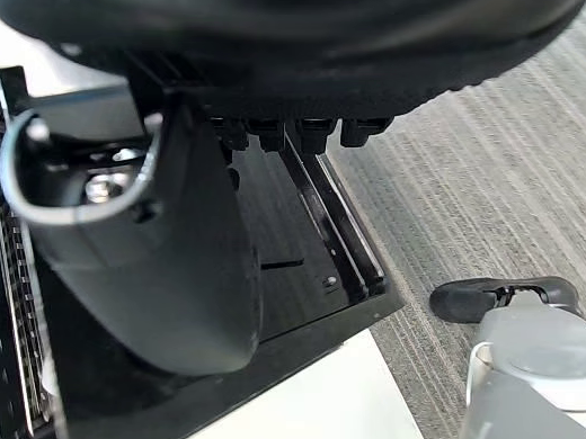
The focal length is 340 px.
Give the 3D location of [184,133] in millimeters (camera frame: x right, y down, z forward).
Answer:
(-19, -15, 60)

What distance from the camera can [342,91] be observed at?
6.3cm

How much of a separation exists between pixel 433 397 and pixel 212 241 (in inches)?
25.70

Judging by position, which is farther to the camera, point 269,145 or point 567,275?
point 567,275

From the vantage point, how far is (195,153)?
0.06m

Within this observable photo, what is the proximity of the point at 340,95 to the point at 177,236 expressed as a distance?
0.04m

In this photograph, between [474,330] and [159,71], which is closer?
[159,71]

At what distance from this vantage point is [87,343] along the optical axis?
114mm

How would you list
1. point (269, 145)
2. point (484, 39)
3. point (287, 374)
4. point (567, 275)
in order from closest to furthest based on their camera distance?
point (484, 39) < point (269, 145) < point (287, 374) < point (567, 275)

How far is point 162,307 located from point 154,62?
4.2 centimetres

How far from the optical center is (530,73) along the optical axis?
1.832 feet

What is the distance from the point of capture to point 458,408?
56.5cm

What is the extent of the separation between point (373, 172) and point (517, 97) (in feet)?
0.87

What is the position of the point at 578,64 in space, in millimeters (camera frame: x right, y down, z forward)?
(449, -244, 531)

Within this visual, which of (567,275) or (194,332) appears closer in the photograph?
(194,332)

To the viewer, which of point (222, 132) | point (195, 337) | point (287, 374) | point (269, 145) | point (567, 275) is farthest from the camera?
point (567, 275)

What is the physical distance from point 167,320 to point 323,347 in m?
0.15

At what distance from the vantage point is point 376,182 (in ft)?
2.19

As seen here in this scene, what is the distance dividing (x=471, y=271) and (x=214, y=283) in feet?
1.96

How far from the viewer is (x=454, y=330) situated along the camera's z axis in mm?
576

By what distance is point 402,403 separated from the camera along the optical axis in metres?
0.58

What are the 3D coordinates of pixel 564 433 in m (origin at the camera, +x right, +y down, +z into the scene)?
(0.130, 0.103, 0.162)

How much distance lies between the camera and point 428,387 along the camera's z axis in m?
0.59
